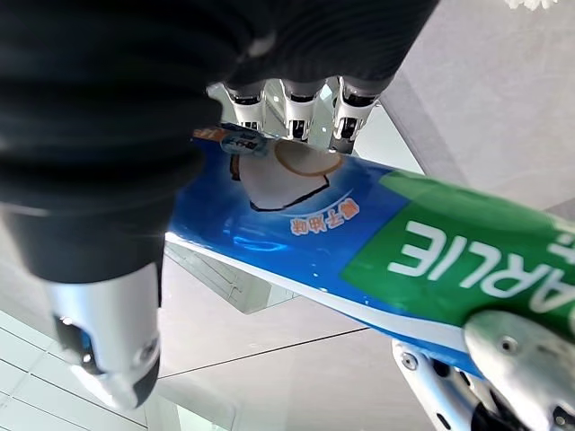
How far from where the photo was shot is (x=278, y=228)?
4.15 inches

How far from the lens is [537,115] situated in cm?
40.8

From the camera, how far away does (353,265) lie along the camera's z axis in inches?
4.09

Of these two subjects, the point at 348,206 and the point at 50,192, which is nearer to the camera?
the point at 50,192

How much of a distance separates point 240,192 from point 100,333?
0.205 ft

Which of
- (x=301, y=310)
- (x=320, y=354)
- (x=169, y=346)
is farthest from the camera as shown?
(x=169, y=346)

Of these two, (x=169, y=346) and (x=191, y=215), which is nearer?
(x=191, y=215)

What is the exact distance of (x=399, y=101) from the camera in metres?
0.444

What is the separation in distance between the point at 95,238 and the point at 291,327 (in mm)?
706

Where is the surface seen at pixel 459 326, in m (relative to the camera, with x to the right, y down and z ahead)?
(0.063, 0.033, 0.096)

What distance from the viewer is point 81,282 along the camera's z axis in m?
0.068

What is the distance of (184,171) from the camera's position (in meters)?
0.063

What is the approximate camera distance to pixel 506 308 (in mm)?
86

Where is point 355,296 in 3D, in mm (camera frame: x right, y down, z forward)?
(31, 26, 109)

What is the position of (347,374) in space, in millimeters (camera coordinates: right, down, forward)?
(201, 399, 782)

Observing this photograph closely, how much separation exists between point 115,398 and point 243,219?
0.075 meters

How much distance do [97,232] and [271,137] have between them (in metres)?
0.077

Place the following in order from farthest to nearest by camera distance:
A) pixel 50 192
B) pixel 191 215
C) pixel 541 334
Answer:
pixel 191 215 > pixel 541 334 > pixel 50 192

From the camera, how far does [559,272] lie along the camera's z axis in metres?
0.084

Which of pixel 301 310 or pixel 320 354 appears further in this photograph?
pixel 320 354

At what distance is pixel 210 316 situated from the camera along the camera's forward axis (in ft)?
2.617

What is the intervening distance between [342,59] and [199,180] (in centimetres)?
6.7

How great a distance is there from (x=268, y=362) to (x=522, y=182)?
2.480 feet
